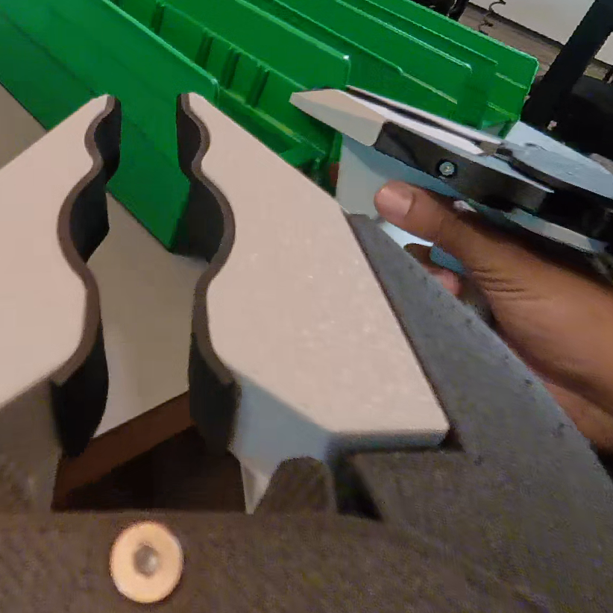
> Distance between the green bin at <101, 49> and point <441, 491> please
~27.0 centimetres
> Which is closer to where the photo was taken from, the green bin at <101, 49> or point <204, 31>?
the green bin at <101, 49>
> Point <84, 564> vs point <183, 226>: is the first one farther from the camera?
nope
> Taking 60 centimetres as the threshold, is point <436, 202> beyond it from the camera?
nope
